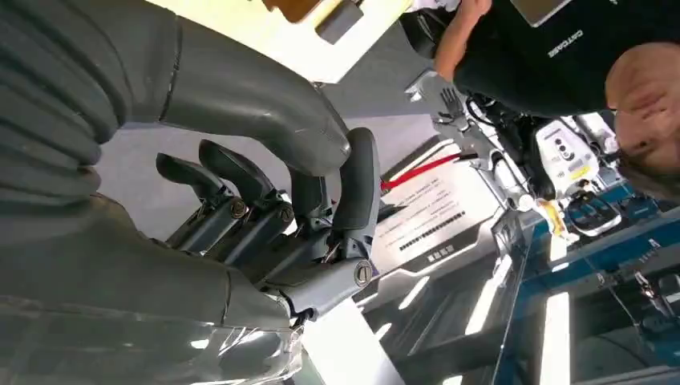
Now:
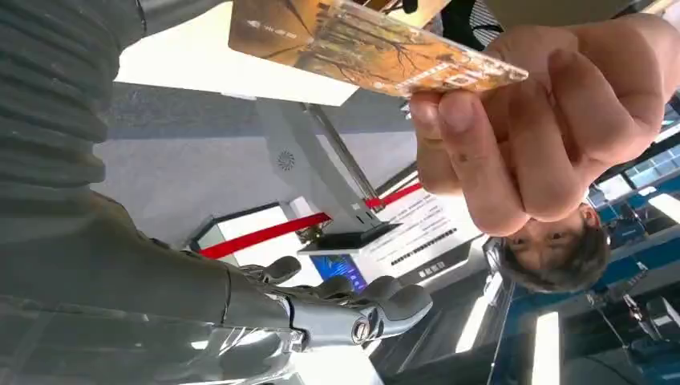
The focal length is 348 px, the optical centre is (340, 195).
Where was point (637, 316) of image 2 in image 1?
[649, 293]
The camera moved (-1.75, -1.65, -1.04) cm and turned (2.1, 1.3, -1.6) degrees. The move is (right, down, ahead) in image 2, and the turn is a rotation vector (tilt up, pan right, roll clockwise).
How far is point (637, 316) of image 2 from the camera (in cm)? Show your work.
In image 1: (649, 293)
Lens distortion: small
Without the rotation = (649, 293) rotated by (-2.1, -1.3, 1.6) degrees = (636, 313)
Disparity in y = 313 - 316 = -3 px, too small to triangulate
Estimated depth ≈ 191.3 cm
